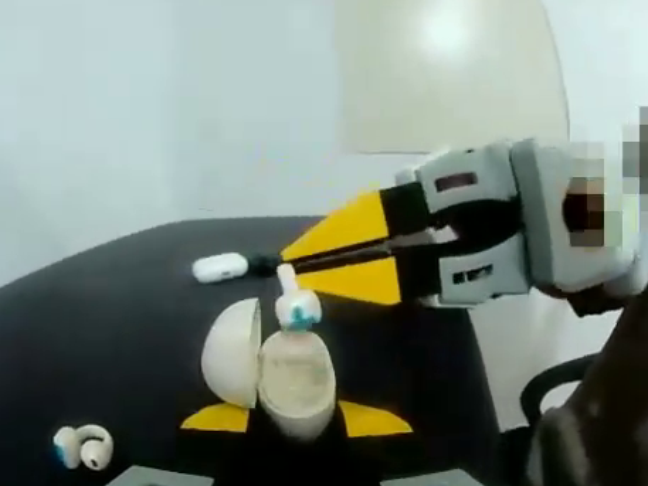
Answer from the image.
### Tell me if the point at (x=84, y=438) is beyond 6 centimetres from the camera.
Yes

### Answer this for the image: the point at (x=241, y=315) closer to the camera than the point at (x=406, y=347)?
Yes

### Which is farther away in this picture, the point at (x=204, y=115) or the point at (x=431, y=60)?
The point at (x=204, y=115)

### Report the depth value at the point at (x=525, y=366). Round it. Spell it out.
Sixty-six centimetres

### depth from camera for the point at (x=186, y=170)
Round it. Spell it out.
Seventy-six centimetres

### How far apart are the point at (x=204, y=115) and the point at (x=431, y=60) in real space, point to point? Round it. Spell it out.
Fifty-eight centimetres

